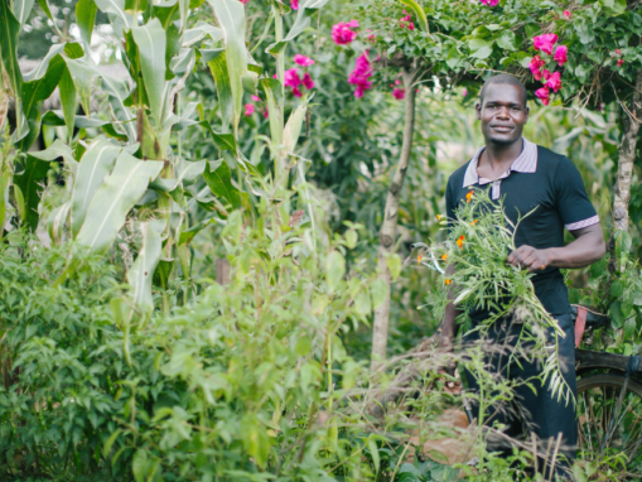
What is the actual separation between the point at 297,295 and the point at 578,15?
1.64m

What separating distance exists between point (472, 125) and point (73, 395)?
504 centimetres

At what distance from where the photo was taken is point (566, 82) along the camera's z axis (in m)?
2.40

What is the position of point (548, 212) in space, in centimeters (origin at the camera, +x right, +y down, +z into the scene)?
(82, -10, 215)

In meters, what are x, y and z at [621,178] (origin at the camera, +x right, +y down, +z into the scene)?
(1.23, -0.26, 2.42)

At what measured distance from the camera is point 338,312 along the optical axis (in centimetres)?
139

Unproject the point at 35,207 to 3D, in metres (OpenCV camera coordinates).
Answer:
(-1.12, -0.13, 2.47)

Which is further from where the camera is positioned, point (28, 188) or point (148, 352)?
point (28, 188)

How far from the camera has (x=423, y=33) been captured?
2782 mm

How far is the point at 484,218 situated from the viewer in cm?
197

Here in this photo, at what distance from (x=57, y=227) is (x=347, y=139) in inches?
96.3

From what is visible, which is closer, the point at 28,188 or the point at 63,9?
the point at 28,188

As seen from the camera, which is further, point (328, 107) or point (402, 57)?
point (328, 107)

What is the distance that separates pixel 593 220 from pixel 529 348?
53 centimetres

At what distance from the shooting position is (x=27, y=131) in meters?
2.38

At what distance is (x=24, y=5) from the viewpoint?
2.42m

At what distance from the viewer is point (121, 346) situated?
1551 mm

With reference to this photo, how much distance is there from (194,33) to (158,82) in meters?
0.61

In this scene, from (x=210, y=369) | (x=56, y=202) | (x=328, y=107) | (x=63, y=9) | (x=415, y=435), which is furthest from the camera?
(x=63, y=9)

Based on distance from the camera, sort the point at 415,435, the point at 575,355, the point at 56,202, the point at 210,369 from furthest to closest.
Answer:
the point at 56,202 → the point at 575,355 → the point at 415,435 → the point at 210,369

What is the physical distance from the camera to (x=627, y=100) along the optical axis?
2.60 m

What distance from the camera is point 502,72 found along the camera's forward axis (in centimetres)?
260

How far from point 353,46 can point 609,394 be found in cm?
235
